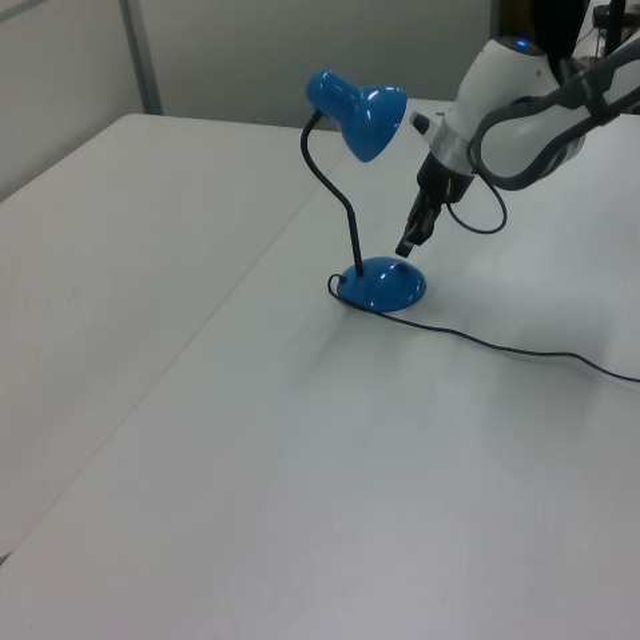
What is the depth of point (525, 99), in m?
1.047
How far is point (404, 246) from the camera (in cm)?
123.9
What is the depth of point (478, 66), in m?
1.046
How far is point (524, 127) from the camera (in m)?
0.952
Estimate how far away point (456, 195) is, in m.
1.154
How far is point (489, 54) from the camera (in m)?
1.033
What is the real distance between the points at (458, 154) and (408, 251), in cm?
19.5
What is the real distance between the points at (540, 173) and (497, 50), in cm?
17.6
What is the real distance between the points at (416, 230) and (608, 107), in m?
0.337
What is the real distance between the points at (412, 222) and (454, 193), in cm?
8.8
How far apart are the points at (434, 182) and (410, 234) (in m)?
0.086
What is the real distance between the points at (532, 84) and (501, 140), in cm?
12.1
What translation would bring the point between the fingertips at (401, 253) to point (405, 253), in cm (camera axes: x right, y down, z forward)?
0.5, 0.1, -1.8
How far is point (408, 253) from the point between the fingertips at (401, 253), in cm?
2.1
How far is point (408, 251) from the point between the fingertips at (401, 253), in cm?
2.2
